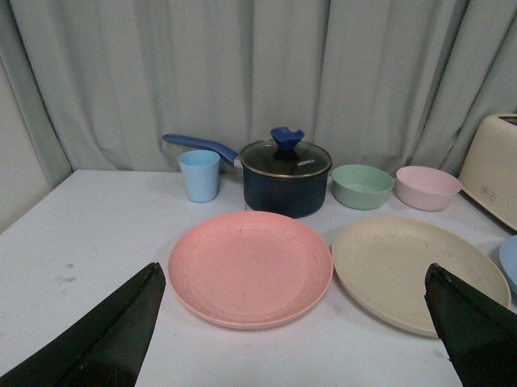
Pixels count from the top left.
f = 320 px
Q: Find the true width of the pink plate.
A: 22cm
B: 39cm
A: A
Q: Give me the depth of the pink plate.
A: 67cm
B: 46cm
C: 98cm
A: B
